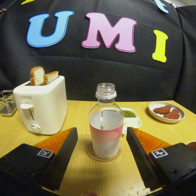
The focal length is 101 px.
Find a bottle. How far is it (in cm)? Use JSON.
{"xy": [106, 122], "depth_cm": 13.4}
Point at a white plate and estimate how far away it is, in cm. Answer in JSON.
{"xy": [166, 112], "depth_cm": 40.0}
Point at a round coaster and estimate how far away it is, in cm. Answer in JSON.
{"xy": [91, 154], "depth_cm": 18.6}
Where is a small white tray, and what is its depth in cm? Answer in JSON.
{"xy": [133, 122], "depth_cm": 33.3}
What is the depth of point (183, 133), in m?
0.256
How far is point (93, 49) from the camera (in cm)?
52.7
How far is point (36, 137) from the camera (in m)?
0.217
